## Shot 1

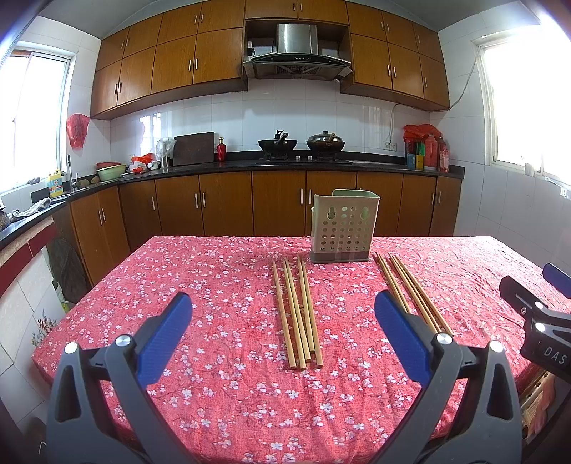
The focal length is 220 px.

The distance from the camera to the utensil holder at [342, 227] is forty-three centimetres.
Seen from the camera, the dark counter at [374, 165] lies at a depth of one hundred sixty-two centimetres.
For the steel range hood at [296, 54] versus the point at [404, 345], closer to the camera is the point at [404, 345].
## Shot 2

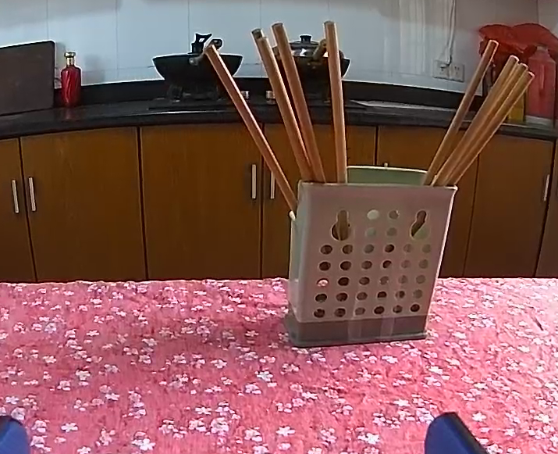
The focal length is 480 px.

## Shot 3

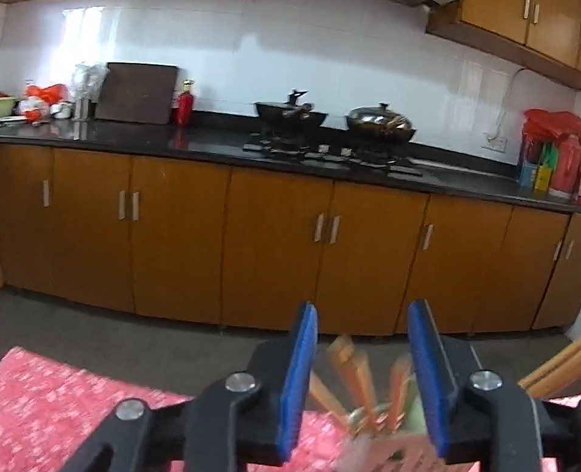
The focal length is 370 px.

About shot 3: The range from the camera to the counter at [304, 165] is one hundred thirty-two centimetres.
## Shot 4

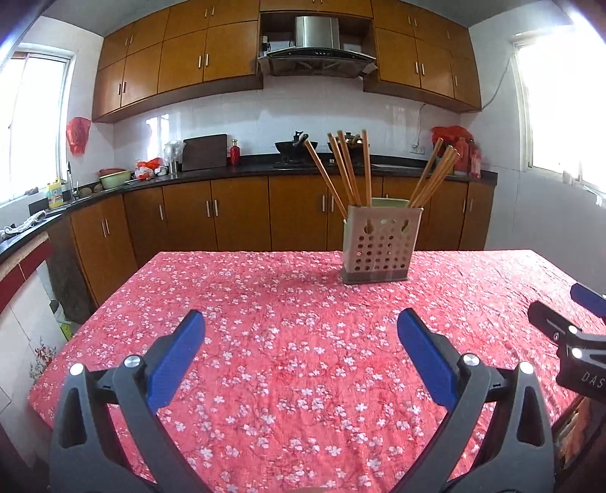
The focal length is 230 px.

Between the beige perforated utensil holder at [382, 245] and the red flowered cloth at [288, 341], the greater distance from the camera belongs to the beige perforated utensil holder.
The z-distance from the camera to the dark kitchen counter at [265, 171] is one hundred forty-one centimetres.
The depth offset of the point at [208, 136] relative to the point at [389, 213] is one hundred thirty-eight centimetres.
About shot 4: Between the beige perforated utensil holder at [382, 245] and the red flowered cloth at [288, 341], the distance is twenty-three centimetres.
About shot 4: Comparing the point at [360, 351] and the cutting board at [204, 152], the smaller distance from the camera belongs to the point at [360, 351].
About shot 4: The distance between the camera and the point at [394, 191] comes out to one hundred fifty-one centimetres.
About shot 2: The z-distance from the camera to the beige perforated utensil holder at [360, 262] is thirty-nine centimetres.
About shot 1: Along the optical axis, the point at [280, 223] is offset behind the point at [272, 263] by one hundred seventeen centimetres.
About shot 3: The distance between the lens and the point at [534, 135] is one hundred seventy-three centimetres.
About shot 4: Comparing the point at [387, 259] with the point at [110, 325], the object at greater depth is the point at [387, 259].
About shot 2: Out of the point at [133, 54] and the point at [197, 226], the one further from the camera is the point at [133, 54].
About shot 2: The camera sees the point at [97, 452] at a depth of twenty-six centimetres.
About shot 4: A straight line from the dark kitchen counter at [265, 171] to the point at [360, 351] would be one hundred thirty-three centimetres long.
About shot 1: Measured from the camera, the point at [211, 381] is nineteen centimetres away.
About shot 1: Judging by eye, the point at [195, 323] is twenty-eight centimetres from the camera.
